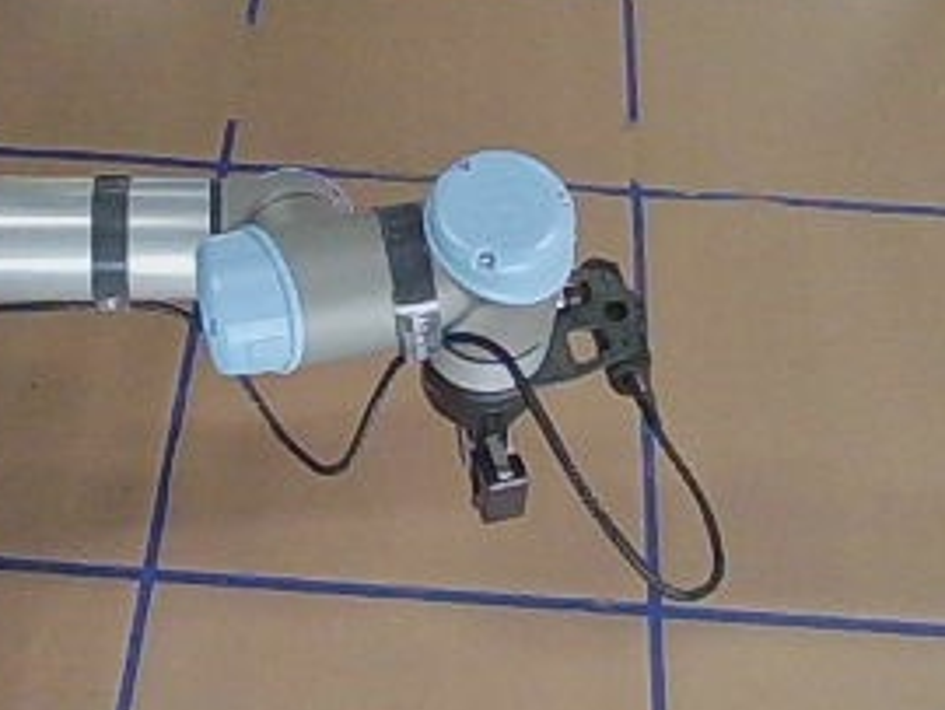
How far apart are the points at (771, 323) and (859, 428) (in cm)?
11.7
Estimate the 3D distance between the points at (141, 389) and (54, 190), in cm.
39.6
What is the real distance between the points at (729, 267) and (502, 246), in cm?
61.8
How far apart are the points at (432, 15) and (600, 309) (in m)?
0.651
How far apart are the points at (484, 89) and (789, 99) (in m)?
0.307
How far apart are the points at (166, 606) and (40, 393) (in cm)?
22.4
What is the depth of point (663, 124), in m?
1.283
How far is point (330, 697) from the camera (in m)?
0.968
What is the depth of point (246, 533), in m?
1.042
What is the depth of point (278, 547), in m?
1.033
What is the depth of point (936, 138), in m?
1.273
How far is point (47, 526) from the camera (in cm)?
104.4
